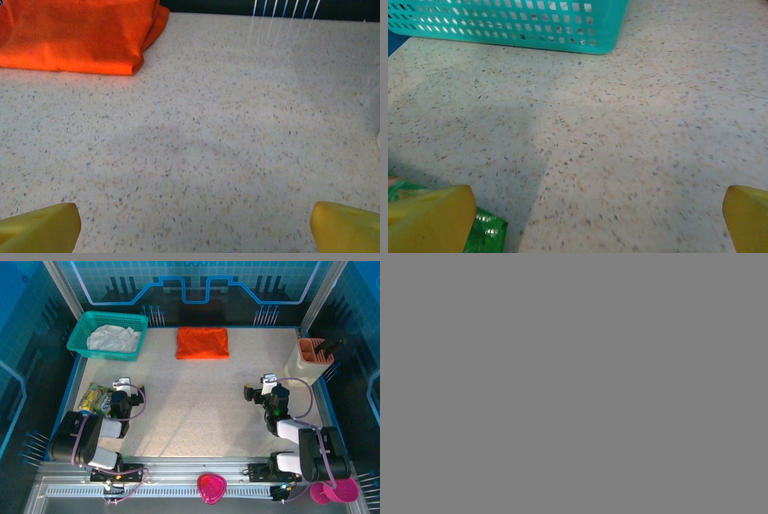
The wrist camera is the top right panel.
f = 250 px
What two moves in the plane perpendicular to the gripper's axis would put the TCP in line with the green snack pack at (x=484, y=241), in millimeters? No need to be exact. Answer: 62 to the left; 54 down
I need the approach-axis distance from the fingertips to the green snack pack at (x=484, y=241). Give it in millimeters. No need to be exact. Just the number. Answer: 19
